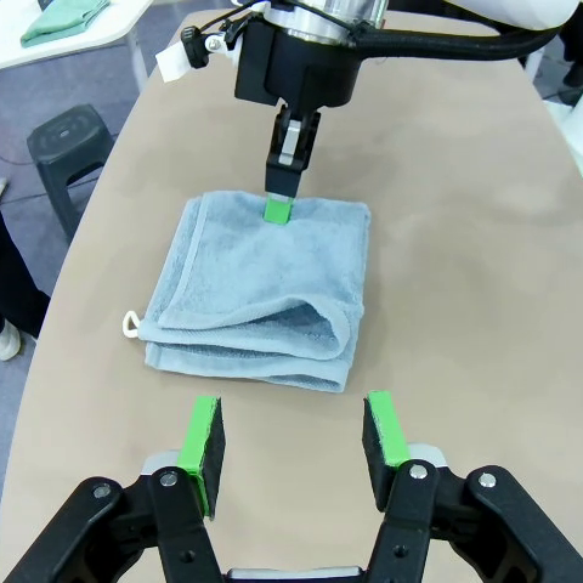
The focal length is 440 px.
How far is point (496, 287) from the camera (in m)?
0.39
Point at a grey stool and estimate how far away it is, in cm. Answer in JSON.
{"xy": [71, 145], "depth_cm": 121.7}
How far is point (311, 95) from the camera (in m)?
0.28
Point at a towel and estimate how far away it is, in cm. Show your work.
Pixel: (258, 298)
Opposite edges: (161, 274), (363, 299)
Span in the image = sqrt((363 - 161)**2 + (299 - 274)**2) = 204 px
Real span ~ 18.3 cm
Distance = focal length * real span / span in the image = 440 * 18.3 / 204 = 39.5 cm
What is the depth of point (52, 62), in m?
2.42
